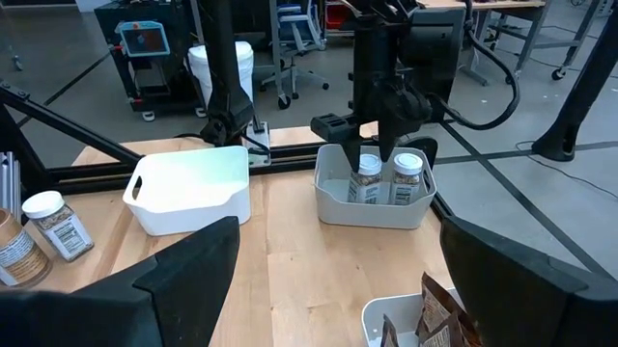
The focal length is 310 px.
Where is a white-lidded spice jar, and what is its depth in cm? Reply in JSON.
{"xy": [45, 208], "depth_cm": 42.5}
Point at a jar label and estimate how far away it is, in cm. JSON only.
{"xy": [68, 235], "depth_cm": 45.9}
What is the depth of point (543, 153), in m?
2.182
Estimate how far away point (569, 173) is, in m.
2.013
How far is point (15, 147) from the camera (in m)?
0.538
